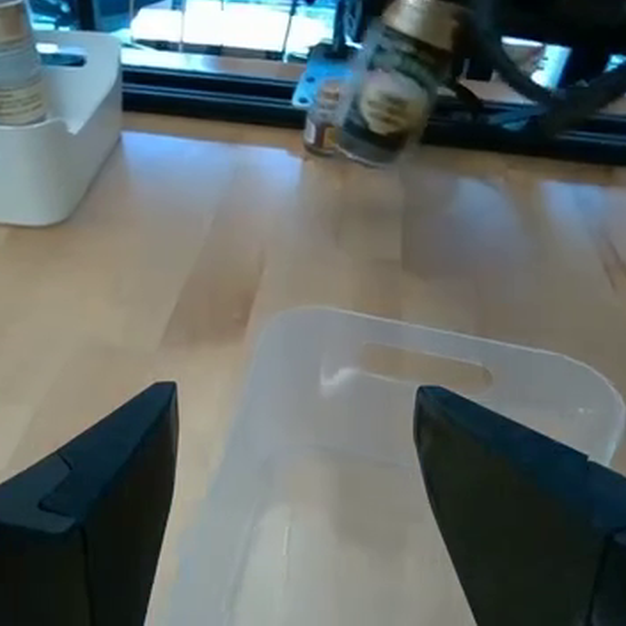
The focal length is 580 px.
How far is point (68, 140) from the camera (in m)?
0.401
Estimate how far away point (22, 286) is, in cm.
37.5
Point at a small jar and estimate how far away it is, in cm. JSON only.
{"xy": [321, 123], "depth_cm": 49.8}
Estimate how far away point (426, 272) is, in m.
0.393
